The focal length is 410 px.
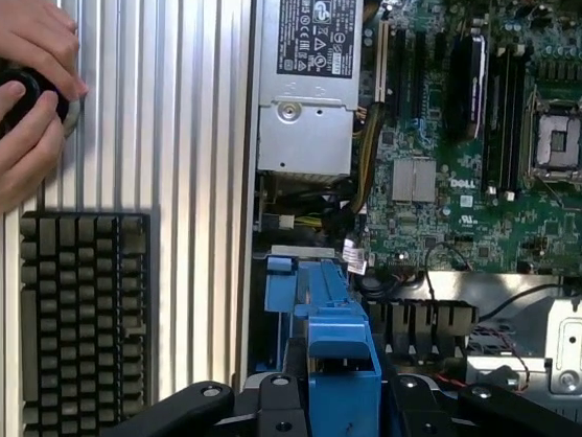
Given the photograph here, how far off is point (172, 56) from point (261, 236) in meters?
0.242

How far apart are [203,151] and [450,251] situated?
0.939ft

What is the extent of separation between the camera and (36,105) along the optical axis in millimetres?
388

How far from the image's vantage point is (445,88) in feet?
1.400

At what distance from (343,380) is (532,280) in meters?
0.416

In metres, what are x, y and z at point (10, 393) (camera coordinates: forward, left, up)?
(0.454, 0.308, -0.193)

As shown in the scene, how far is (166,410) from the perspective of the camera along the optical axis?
0.300 feet

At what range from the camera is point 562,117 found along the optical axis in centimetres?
42.6

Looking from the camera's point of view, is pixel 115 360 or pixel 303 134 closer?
pixel 303 134

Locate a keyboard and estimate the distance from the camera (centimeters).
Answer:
(85, 325), 41.5 centimeters

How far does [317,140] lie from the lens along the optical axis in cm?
27.9

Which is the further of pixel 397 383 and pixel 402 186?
pixel 402 186

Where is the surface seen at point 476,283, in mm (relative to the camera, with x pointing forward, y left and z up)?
(443, -205, -72)

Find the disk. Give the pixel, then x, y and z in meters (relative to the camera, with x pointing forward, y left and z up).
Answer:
[341,362], at (0.118, -0.015, -0.042)

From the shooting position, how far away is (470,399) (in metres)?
0.097

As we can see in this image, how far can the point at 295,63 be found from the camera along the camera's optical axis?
27.5 centimetres

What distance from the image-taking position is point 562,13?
42.3cm

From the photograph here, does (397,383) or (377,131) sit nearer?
(397,383)

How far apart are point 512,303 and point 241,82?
1.244 ft
